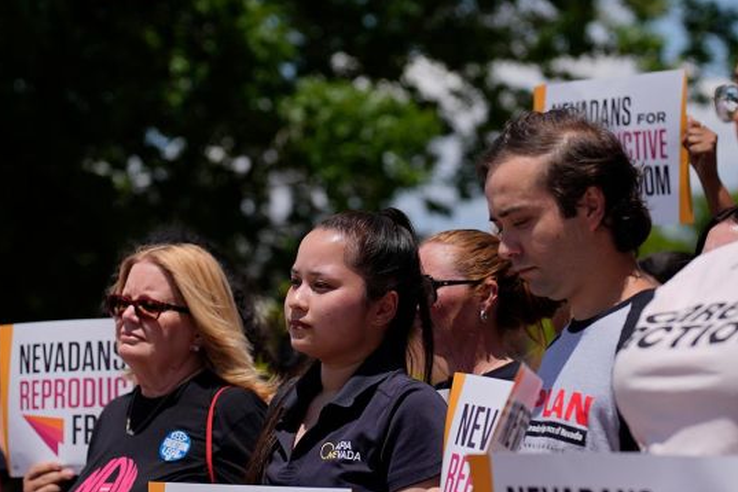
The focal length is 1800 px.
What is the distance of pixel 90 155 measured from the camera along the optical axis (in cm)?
1232

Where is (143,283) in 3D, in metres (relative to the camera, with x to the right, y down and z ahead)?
(-0.65, 0.11, 5.18)

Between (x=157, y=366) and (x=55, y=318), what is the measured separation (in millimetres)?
7754

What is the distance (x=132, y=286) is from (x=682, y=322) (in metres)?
2.43

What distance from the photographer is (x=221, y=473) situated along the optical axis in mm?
4913

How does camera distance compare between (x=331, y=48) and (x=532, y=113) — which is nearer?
(x=532, y=113)

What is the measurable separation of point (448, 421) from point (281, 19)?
8594 mm

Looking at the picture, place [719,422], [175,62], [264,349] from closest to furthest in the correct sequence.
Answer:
[719,422] < [264,349] < [175,62]

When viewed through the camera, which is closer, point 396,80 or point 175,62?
point 175,62

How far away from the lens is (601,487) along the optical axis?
3.08 metres

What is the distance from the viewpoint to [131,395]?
5.31 meters

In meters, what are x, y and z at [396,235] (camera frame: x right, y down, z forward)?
(0.07, -0.03, 4.62)

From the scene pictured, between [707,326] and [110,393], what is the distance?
3.47 metres

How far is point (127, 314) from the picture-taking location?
5135mm

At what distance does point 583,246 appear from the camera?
151 inches

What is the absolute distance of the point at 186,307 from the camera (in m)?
5.15

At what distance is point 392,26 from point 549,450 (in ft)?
34.0

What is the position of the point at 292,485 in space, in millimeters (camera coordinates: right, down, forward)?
(-189, 587, 4393)

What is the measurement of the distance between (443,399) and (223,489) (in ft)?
1.93

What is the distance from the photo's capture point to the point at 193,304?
16.9 ft

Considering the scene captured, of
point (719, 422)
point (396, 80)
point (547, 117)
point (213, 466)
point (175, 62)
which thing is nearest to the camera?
point (719, 422)

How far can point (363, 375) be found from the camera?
4.50 m
